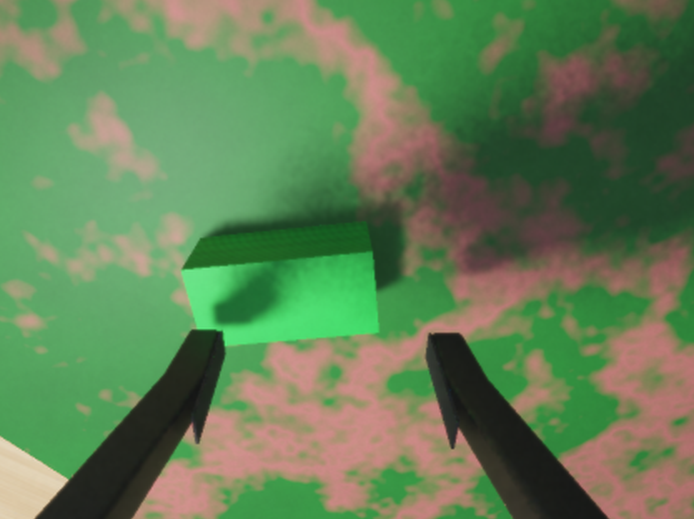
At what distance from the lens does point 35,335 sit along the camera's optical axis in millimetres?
163

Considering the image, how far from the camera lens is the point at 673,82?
12.6 centimetres

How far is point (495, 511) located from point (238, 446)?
0.423ft

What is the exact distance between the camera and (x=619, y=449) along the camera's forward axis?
20.7 cm

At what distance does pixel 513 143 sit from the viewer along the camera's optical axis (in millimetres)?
133

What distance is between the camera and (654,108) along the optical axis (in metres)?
0.13

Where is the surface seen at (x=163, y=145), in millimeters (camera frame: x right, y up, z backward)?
(-59, 37, -127)

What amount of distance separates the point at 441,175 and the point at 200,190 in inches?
3.16

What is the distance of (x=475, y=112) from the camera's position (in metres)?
0.13

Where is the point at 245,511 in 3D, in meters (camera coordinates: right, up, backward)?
(-0.051, -0.122, -0.222)

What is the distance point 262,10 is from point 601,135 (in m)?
0.11

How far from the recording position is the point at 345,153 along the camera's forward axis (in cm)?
13.2

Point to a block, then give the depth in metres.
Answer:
(283, 283), 0.130 metres

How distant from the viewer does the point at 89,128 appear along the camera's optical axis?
123 millimetres
